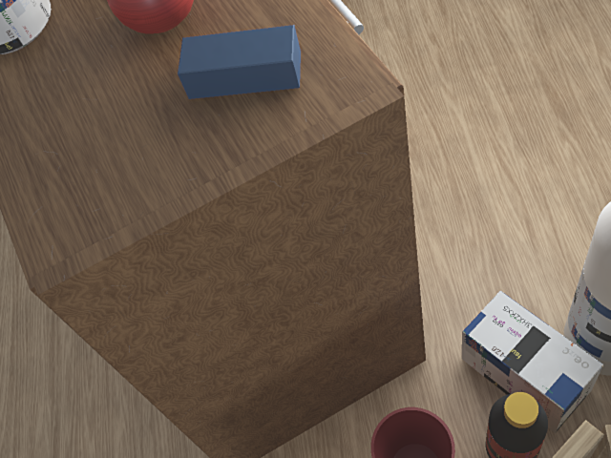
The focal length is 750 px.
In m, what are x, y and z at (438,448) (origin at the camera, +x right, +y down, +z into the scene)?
(0.140, 0.231, 0.794)

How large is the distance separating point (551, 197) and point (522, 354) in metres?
0.261

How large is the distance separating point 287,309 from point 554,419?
34.1cm

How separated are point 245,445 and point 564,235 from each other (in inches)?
18.01

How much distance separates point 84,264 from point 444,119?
696 millimetres

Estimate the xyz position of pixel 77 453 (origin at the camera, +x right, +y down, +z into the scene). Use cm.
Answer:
(-26.8, 26.5, 88.4)

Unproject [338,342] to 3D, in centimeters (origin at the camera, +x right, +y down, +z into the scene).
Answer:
(3.1, 10.7, 71.5)

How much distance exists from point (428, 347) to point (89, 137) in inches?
20.15

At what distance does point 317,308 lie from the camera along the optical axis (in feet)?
2.107

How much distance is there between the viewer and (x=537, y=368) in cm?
76.6

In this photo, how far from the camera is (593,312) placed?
0.736 metres

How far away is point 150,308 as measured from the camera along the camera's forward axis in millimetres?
519

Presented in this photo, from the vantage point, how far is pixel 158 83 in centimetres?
52.4

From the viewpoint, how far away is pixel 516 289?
0.899 meters

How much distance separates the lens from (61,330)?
0.974 m

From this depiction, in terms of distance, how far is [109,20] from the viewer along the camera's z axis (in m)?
0.567

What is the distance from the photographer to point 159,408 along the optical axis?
63.8cm
